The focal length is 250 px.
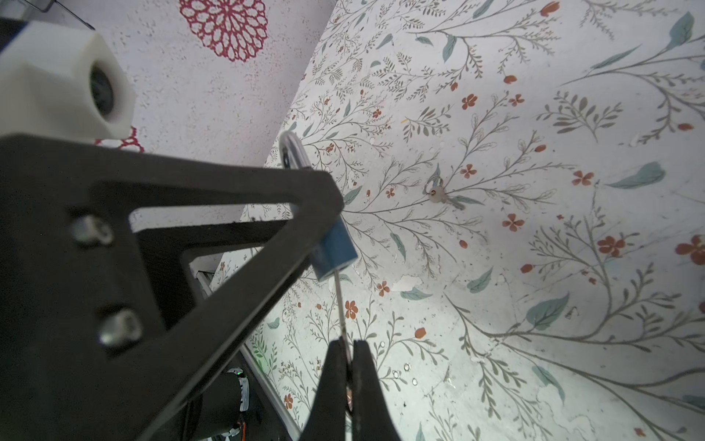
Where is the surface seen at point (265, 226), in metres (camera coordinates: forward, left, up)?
(0.120, 0.042, -0.006)

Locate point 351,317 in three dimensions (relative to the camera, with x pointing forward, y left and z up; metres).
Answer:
(0.273, -0.002, -0.107)

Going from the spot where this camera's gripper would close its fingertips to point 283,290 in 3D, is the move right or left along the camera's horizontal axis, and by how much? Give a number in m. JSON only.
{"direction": "left", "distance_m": 0.029}

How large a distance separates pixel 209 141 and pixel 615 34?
0.609 meters

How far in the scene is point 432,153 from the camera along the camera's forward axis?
0.276 m

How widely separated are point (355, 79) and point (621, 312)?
16.25 inches

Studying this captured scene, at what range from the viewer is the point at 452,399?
0.632 feet

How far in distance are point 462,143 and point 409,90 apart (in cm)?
12.0

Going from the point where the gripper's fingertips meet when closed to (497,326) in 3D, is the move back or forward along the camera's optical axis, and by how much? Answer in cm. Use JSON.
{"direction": "forward", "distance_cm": 9.5}

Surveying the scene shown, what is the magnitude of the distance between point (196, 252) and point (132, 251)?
53mm

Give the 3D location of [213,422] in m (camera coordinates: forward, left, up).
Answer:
(0.276, 0.153, -0.218)

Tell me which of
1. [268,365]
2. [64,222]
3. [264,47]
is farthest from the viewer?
[264,47]

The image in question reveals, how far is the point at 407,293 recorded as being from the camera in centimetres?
24.2

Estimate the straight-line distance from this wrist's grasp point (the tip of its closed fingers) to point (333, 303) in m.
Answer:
0.207

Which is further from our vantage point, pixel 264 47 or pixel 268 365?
pixel 264 47

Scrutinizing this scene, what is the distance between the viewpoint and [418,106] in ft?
1.020

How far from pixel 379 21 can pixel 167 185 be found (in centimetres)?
48.6

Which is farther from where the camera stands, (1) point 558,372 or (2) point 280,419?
(2) point 280,419

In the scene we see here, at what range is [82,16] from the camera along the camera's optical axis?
37.1 cm

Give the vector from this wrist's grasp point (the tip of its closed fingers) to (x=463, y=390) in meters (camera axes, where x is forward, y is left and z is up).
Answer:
(0.096, -0.088, -0.077)

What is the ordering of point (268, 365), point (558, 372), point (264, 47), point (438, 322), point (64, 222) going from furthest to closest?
point (264, 47), point (268, 365), point (438, 322), point (558, 372), point (64, 222)

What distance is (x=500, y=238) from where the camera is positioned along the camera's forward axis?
0.208 metres

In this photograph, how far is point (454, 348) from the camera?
20.3cm

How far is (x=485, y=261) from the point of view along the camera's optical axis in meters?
0.209

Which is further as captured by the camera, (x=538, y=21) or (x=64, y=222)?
(x=538, y=21)

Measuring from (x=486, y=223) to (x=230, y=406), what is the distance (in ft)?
1.127

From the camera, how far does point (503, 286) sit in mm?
196
